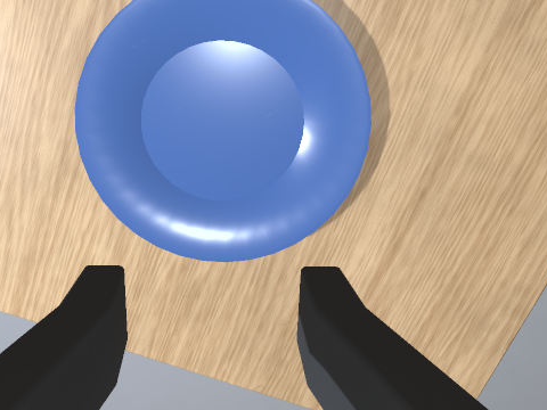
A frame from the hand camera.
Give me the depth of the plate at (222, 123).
0.388 m or so.
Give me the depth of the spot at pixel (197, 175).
0.401 m or so.
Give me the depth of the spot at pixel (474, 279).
0.423 m or so.
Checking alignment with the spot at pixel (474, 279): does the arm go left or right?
Right, as far as I can tell.
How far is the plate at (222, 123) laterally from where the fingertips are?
Approximately 0.006 m right.
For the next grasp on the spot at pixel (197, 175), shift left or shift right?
Left, I think.
